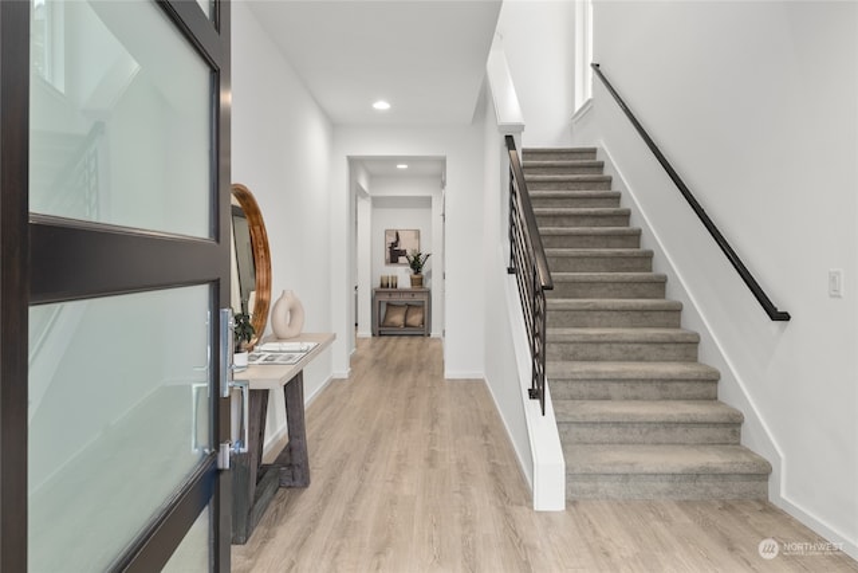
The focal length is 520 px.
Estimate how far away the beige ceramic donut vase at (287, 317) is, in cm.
300.6
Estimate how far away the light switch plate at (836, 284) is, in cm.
206.6
